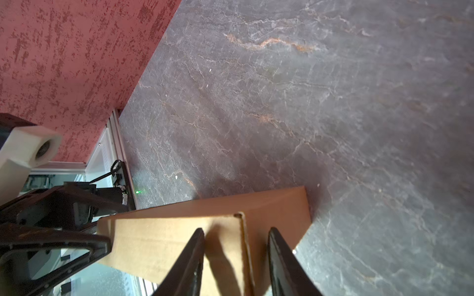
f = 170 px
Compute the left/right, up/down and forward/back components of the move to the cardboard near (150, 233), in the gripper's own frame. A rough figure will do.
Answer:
It's 6 cm to the left, 3 cm down and 2 cm forward in the gripper's frame.
